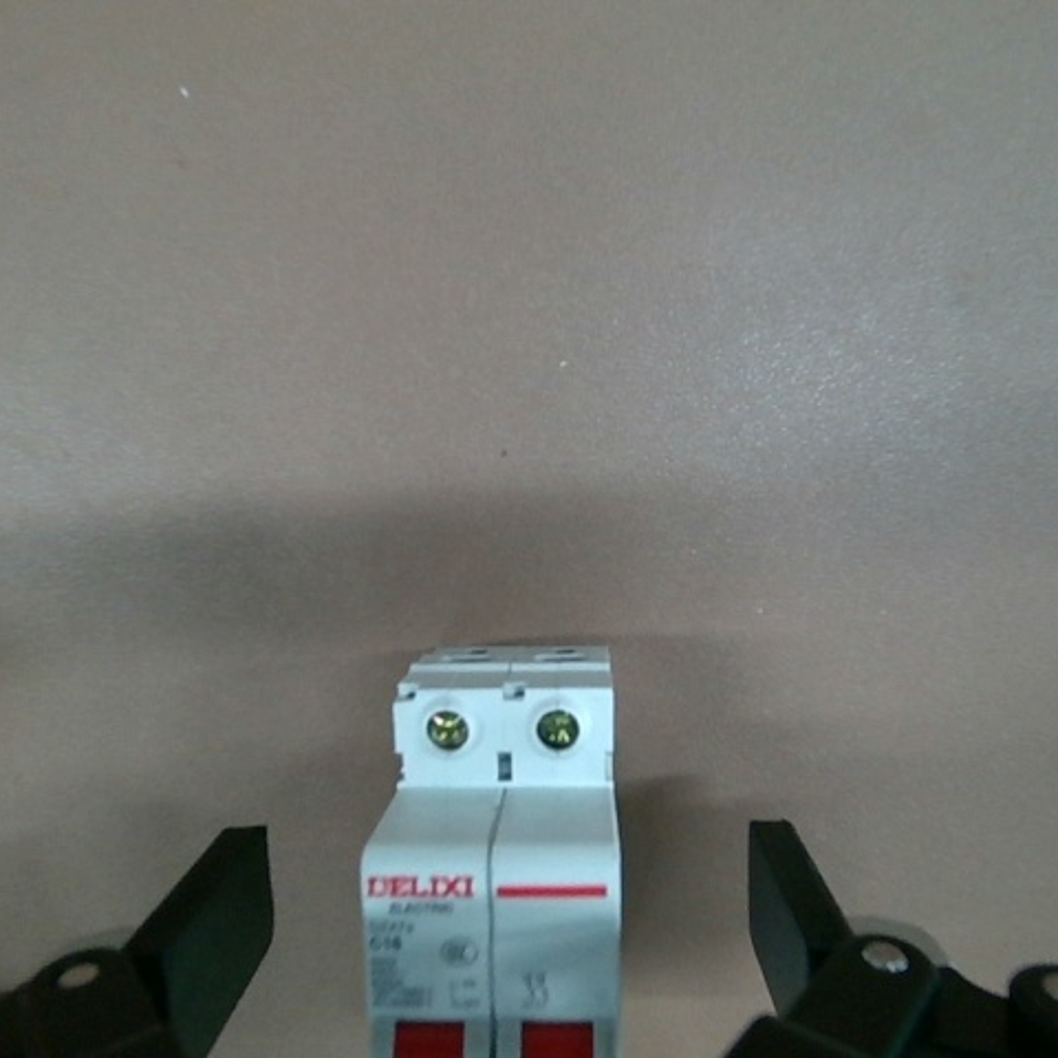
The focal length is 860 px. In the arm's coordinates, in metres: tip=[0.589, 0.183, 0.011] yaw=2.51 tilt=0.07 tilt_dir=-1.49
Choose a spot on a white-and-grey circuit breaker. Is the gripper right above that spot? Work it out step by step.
White-and-grey circuit breaker: pixel (501, 860)
Where the gripper would land: (508, 843)
Error right in the image: about 0.004 m
Error up in the image: about 0.017 m
Image right, in the arm's axes = (cos(yaw), sin(yaw)) = (cos(2.51), sin(2.51)) = (-0.807, 0.590)
Image up, in the arm's axes = (-sin(yaw), cos(yaw)) = (-0.590, -0.807)
Move = error right * image right + error up * image up = 0.004 * (-0.807, 0.590) + 0.017 * (-0.590, -0.807) = (-0.013, -0.011) m
New position = tip + move = (0.589, 0.183) + (-0.013, -0.011) = (0.576, 0.172) m
Distance to move = sqrt((-0.013)^2 + (-0.011)^2) = 0.017 m
Lined up (within 0.02 m)? 0.017 < 0.02, so yes
